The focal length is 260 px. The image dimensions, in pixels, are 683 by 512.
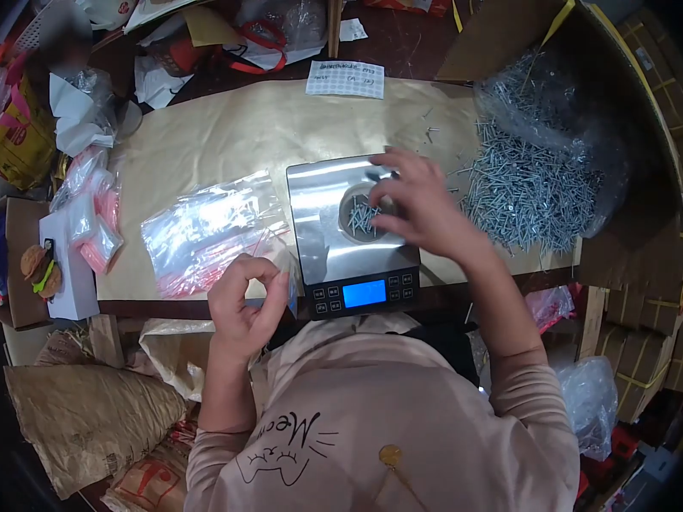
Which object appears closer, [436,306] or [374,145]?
[374,145]

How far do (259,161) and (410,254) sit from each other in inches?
10.22

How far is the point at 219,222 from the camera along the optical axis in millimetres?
354

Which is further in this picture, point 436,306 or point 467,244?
point 436,306

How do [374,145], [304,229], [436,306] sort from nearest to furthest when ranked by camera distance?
1. [304,229]
2. [374,145]
3. [436,306]

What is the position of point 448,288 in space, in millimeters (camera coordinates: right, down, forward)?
(172, 52, 395)

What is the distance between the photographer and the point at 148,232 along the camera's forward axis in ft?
1.125

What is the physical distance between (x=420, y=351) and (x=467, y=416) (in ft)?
0.520

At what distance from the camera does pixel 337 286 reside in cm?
36.1

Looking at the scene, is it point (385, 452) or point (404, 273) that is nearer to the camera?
point (385, 452)

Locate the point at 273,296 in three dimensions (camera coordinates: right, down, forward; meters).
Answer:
(-0.059, 0.035, 0.219)

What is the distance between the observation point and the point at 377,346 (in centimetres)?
34.2

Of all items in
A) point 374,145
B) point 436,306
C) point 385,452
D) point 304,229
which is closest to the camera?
point 385,452

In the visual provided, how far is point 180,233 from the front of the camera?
346 mm

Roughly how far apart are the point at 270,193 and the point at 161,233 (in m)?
0.190

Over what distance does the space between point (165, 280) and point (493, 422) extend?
46.3 cm

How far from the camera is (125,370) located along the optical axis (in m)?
0.477

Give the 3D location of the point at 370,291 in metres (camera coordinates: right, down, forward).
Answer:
(0.041, 0.050, 0.368)

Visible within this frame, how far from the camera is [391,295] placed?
37.3 centimetres

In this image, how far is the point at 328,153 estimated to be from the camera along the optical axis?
37.0 centimetres

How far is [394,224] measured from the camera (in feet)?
0.946

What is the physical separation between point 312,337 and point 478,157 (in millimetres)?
405

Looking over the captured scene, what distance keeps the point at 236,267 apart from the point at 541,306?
0.721m
